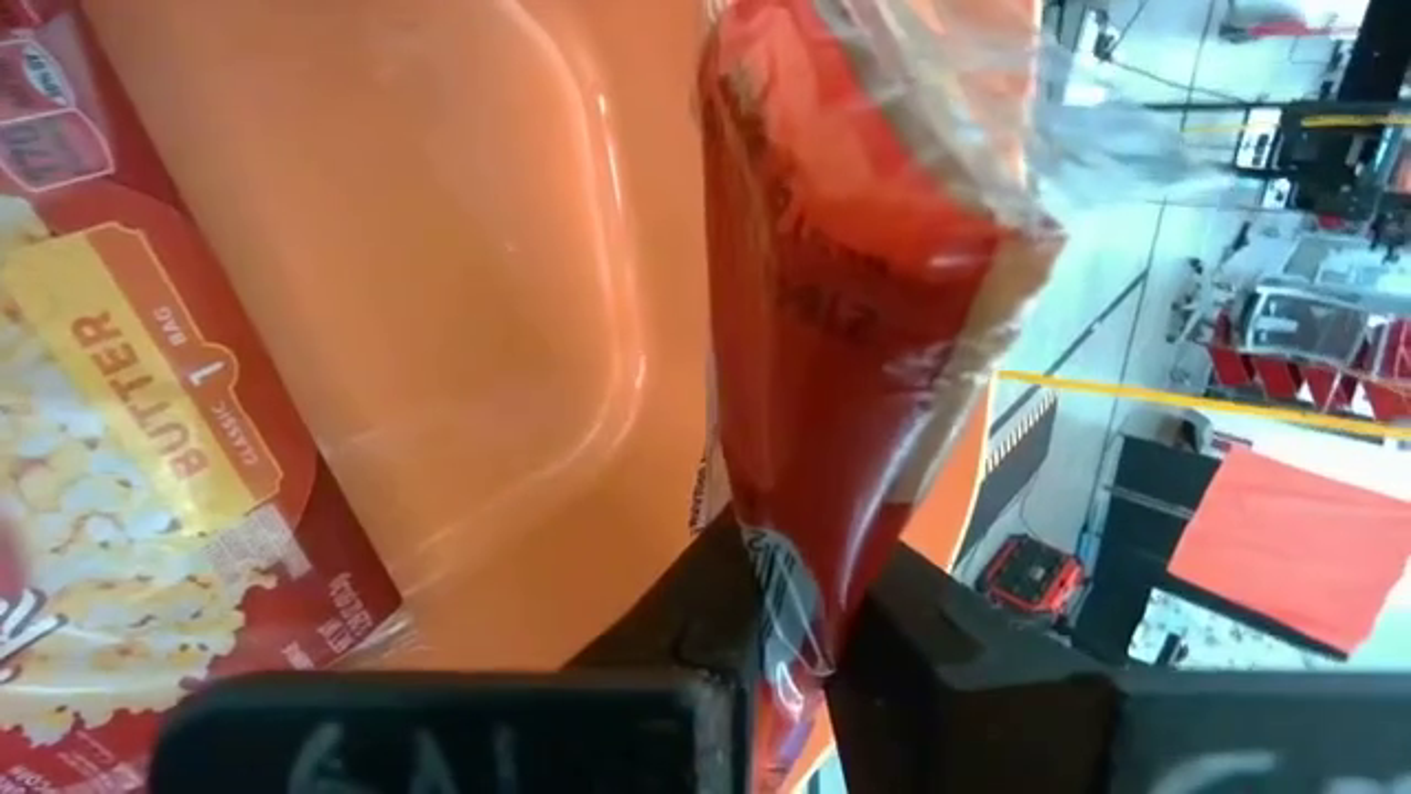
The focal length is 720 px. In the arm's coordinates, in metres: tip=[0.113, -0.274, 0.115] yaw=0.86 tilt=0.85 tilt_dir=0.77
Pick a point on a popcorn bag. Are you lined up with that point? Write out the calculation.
Popcorn bag: pixel (192, 572)
Going straight down, the gripper lands at: (407, 349)
Gap right in the image: about -0.058 m
Gap up in the image: about -0.030 m
Image right, in the arm's axes = (cos(yaw), sin(yaw)) = (cos(0.86), sin(0.86)) = (0.652, 0.758)
Image up, in the arm's axes = (-sin(yaw), cos(yaw)) = (-0.758, 0.652)
Move = gap right * image right + gap up * image up = -0.058 * (0.652, 0.758) + (-0.030) * (-0.758, 0.652) = (-0.015, -0.064) m
New position = tip + move = (0.113, -0.274) + (-0.015, -0.064) = (0.098, -0.338) m
Distance to move = sqrt((-0.015)^2 + (-0.064)^2) = 0.066 m
Lined up (within 0.02 m)? 0.066 >= 0.02, so no
